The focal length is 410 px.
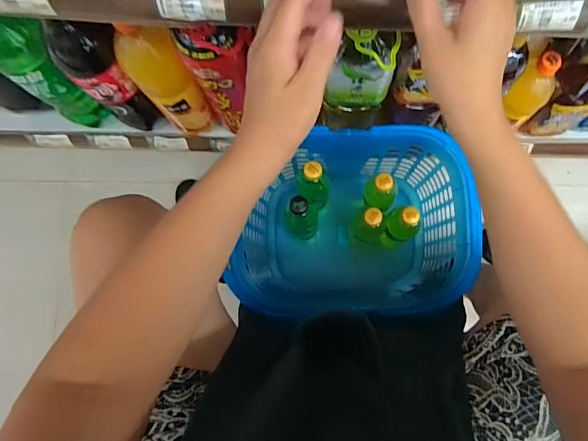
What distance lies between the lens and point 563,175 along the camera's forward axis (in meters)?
0.850

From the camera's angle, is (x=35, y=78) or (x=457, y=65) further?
(x=35, y=78)

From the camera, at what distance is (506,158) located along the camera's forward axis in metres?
0.291

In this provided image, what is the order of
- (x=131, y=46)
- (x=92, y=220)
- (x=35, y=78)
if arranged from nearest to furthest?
(x=92, y=220) → (x=131, y=46) → (x=35, y=78)

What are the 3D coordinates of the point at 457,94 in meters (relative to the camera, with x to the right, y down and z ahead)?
(0.123, -0.094, 0.292)

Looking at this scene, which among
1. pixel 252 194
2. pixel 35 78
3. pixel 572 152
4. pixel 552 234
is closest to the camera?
pixel 552 234

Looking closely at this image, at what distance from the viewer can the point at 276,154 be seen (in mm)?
328

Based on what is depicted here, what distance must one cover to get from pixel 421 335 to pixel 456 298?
0.172m

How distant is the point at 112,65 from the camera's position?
24.13 inches

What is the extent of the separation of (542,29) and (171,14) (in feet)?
1.178

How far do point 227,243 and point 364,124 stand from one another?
394 millimetres

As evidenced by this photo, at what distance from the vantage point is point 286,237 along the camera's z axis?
873mm

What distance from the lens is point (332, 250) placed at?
2.909ft

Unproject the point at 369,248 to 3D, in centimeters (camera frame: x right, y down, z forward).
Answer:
(16.9, 6.2, 88.1)

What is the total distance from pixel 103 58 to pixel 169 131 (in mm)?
204

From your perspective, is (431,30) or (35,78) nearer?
(431,30)

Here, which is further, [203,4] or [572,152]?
[572,152]

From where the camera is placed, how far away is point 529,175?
288mm

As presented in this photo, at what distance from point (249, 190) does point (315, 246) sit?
0.551 metres

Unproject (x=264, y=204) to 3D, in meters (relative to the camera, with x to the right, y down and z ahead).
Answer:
(-0.054, -0.033, 0.865)

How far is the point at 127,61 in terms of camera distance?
57.0cm

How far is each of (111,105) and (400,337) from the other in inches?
21.56

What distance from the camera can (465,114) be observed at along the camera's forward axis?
29.5cm
